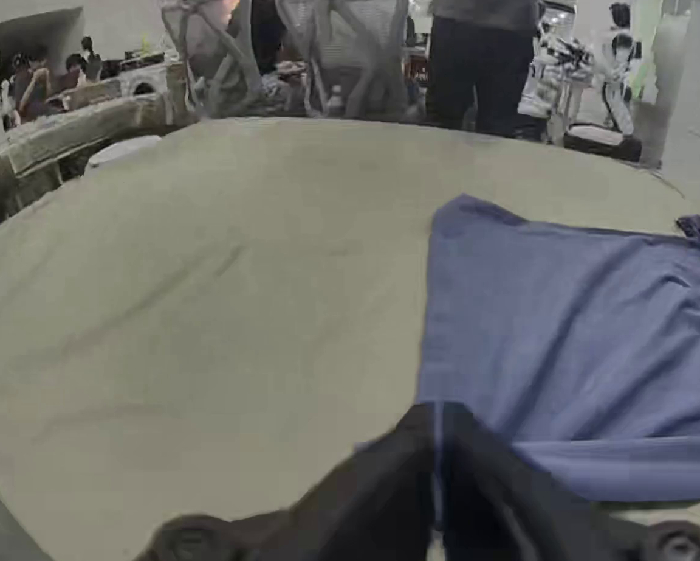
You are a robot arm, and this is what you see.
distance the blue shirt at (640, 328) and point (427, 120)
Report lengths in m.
1.013 meters
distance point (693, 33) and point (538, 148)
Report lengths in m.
2.768 meters
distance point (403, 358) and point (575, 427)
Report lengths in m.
0.134 meters
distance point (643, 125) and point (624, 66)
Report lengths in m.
0.982 meters
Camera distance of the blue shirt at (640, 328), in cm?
Approximately 23.9 centimeters.
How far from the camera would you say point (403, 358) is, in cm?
The camera is 25.5 centimeters from point (403, 358).
